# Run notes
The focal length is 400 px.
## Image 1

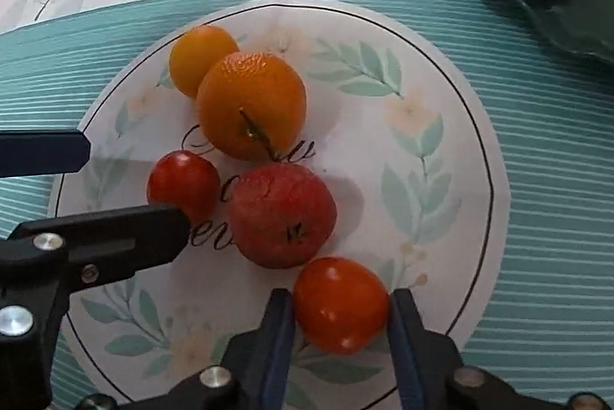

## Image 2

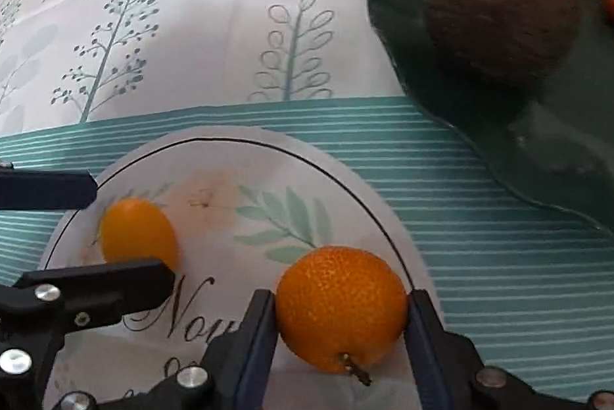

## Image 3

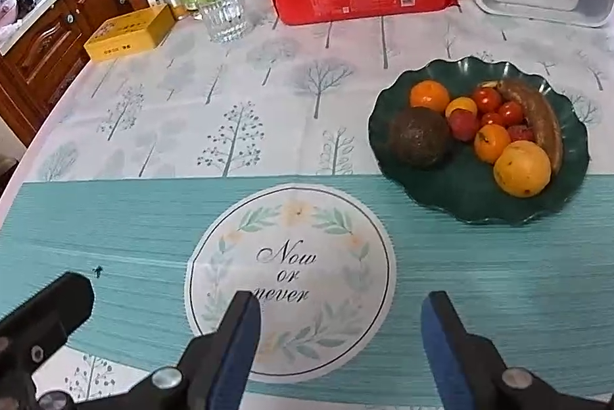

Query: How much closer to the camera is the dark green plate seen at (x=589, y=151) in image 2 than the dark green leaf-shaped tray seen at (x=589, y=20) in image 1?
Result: 0.023 m
